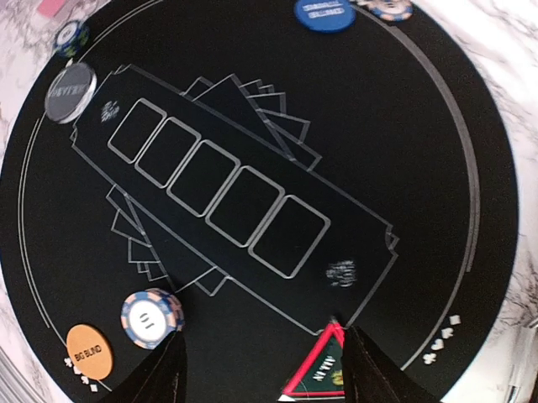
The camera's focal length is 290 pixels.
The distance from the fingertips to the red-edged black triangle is ten centimetres.
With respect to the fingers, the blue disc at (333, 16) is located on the right.
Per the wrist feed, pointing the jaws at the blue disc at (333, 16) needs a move up.
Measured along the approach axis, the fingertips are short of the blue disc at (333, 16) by eighteen centimetres.
